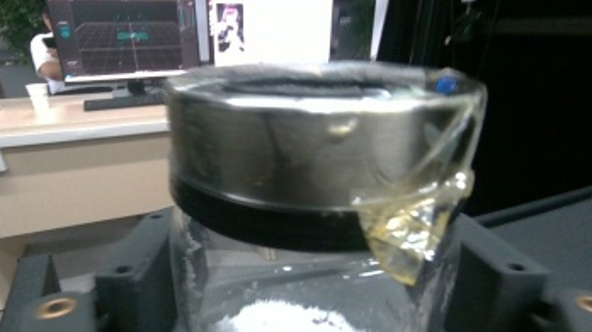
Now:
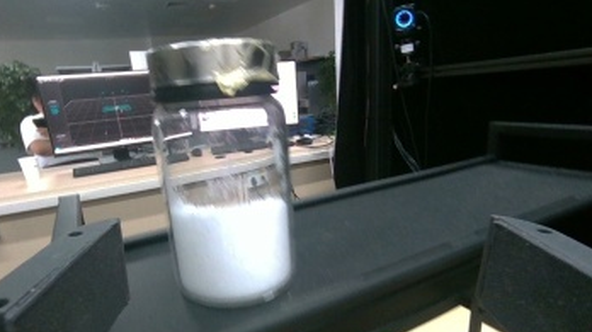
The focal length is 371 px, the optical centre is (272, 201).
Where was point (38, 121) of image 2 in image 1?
[49, 41]
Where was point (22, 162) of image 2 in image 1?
[31, 89]
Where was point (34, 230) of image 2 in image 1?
[43, 165]
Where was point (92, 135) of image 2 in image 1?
[105, 64]
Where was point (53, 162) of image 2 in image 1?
[64, 89]
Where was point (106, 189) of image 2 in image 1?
[117, 128]
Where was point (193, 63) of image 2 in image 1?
moved
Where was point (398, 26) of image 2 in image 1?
out of view
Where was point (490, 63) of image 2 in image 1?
[568, 25]
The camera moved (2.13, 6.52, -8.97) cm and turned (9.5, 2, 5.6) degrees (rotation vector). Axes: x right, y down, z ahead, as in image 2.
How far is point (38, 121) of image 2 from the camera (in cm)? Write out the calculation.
Same point in image 1: (49, 41)
Lens distortion: small
With the camera's turn undone = (49, 41) rotated by (-9.5, -2, -5.6) degrees = (32, 129)
Shift in y = 129 - 121 = 8 px, too small to triangulate
Depth ≈ 220.1 cm
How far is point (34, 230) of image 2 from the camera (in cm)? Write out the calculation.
Same point in image 1: (43, 165)
Lens distortion: small
With the camera's turn undone = (43, 165) rotated by (-9.5, -2, -5.6) degrees = (25, 250)
Shift in y = 250 - 230 = 20 px
Pixels from centre = 250 - 201 = 49 px
Depth = (focal length × move down - pixels from centre × move ahead) / shift = (371 × 6.52 - 49 × (-8.97)) / 20 = (2418.92 - (-439.53)) / 20 = 2858.45 / 20 = 142.9 cm
